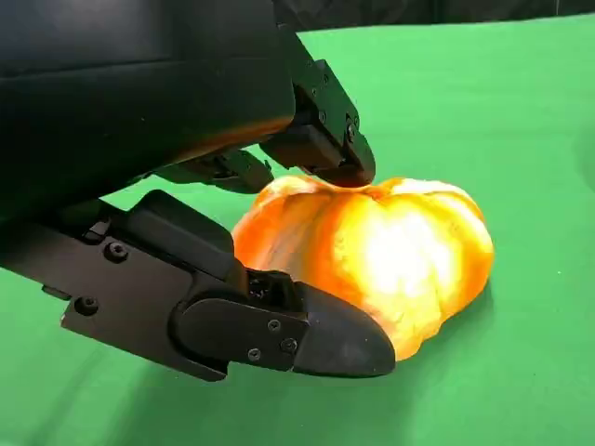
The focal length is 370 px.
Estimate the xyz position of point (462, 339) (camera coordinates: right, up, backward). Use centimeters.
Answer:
(6.0, -4.3, -13.6)

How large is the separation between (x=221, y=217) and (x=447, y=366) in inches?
5.77

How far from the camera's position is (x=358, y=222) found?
4.88 inches

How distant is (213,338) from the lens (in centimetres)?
8.5

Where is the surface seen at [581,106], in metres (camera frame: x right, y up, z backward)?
(0.194, 0.083, -0.252)

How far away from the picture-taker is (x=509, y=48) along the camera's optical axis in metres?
0.354

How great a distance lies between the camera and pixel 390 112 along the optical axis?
287 millimetres

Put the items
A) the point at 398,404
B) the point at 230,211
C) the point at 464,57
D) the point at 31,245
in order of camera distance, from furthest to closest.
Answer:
1. the point at 464,57
2. the point at 230,211
3. the point at 398,404
4. the point at 31,245

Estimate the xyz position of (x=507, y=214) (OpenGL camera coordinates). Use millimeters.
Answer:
(103, 5, -183)

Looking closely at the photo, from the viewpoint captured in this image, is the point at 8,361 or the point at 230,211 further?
the point at 230,211

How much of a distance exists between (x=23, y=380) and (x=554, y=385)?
202 mm

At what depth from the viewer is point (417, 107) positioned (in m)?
0.289

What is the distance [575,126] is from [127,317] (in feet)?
0.909

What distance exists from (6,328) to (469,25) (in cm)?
51.6

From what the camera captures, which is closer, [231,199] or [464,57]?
[231,199]

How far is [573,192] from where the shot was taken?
0.187 m

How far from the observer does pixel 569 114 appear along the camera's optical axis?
0.807ft

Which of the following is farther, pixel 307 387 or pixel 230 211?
pixel 230 211

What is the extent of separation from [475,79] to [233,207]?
0.239m

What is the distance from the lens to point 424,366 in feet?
0.428

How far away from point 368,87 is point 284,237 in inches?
9.59

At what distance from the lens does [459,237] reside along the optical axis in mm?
131

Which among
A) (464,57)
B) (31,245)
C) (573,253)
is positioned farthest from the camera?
(464,57)
